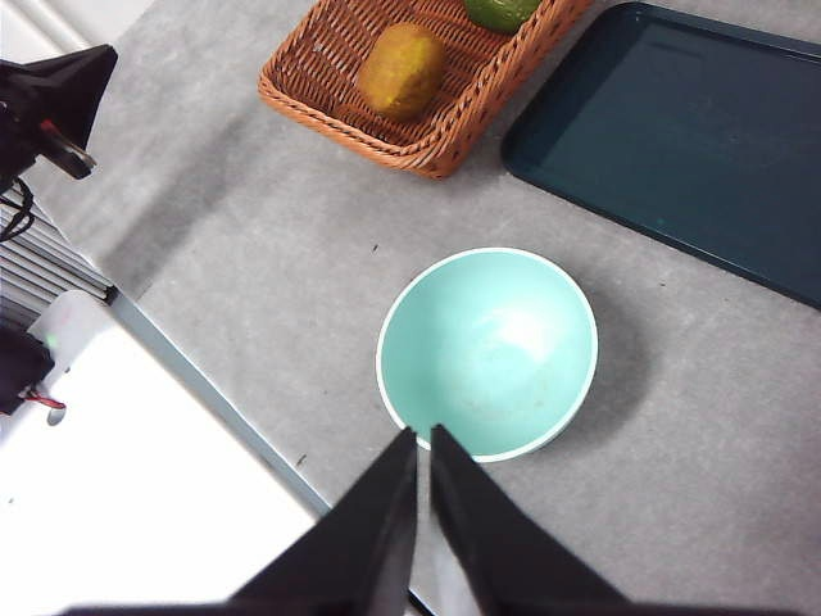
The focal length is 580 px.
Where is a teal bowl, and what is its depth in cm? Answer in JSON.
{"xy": [489, 345], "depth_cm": 36.2}
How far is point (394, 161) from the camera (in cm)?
37.2
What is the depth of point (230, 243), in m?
0.48
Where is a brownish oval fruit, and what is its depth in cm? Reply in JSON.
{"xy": [403, 71], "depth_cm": 42.8}
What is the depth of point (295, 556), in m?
0.07
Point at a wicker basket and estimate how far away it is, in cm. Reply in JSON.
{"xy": [309, 77], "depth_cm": 47.8}
